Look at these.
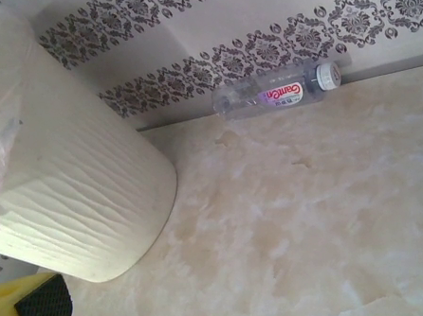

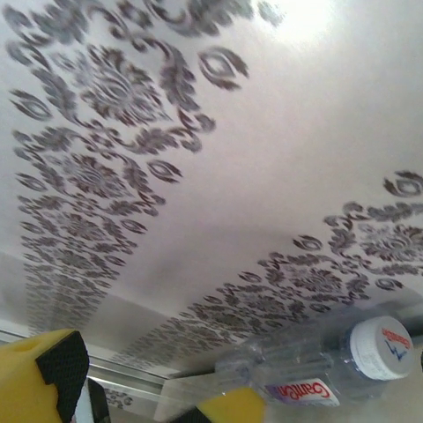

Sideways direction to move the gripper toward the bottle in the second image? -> right
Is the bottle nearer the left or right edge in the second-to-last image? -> right
